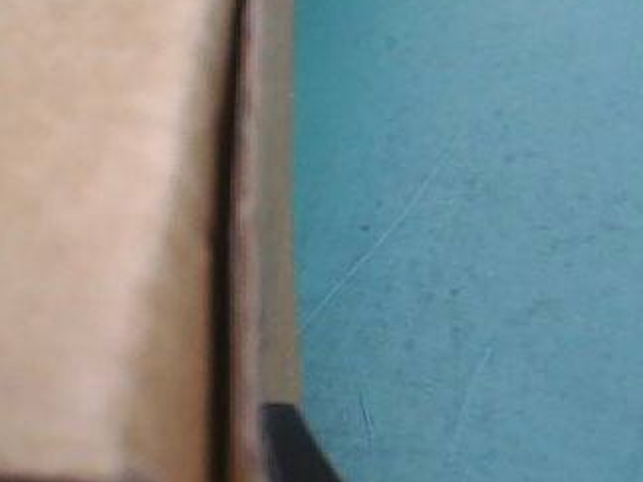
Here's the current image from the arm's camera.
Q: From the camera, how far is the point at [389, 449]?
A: 252 mm.
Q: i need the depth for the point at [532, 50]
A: 316 mm.
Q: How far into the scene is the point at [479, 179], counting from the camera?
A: 292 mm.
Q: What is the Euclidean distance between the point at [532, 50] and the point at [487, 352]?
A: 105 mm.
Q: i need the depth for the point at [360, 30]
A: 323 mm.
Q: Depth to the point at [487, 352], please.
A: 265 mm.
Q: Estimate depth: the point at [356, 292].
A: 275 mm.
